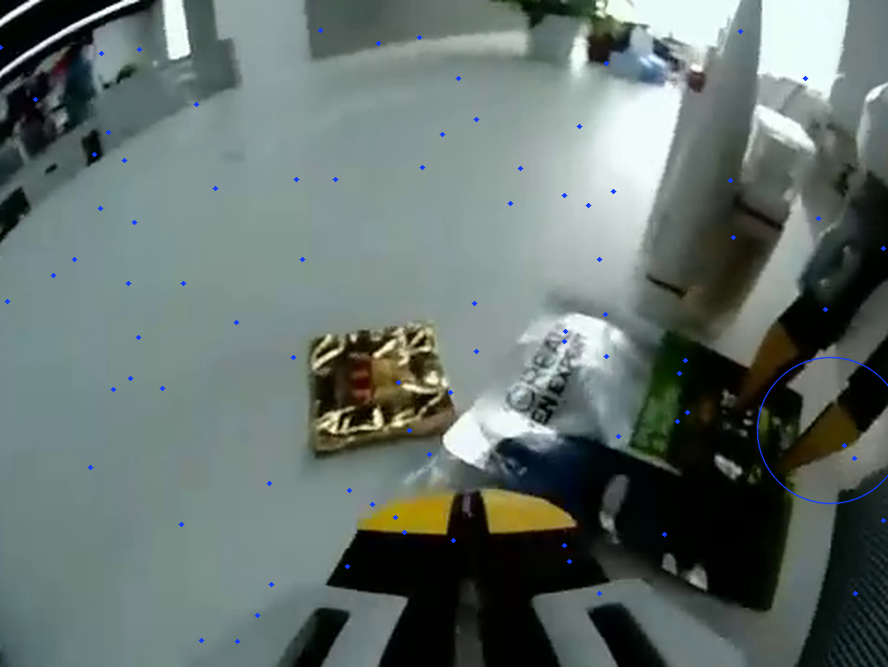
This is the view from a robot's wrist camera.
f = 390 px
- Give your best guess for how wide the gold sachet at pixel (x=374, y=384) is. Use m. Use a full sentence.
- The real width of the gold sachet at pixel (x=374, y=384) is roughly 0.061 metres.
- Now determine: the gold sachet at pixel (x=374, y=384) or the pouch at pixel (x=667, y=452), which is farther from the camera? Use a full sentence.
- Of the pair the gold sachet at pixel (x=374, y=384) and the pouch at pixel (x=667, y=452), the one farther out is the gold sachet.
